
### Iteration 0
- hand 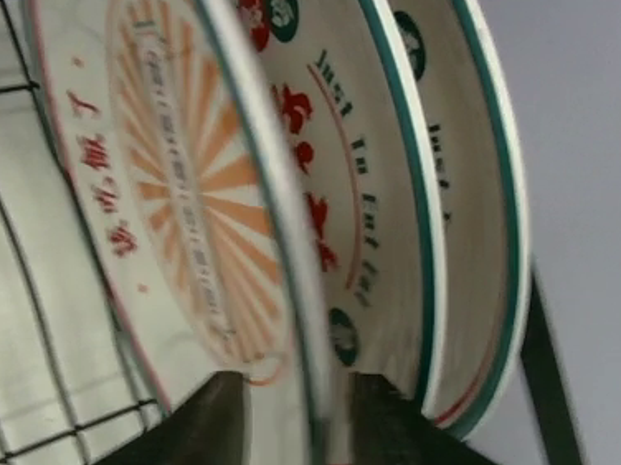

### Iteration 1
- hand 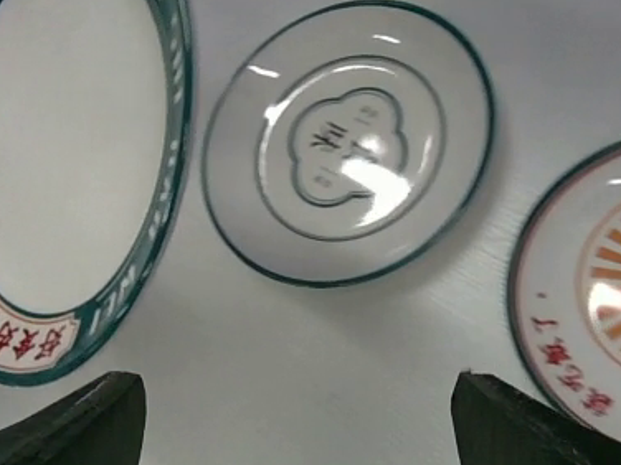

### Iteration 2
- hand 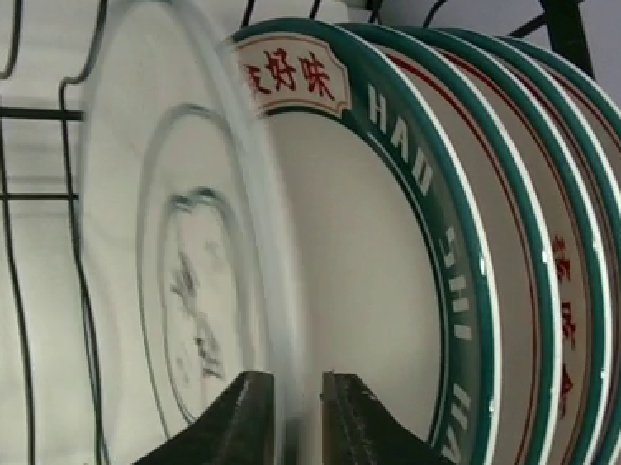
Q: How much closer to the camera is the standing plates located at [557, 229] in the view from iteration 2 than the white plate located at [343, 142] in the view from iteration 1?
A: 269 millimeters
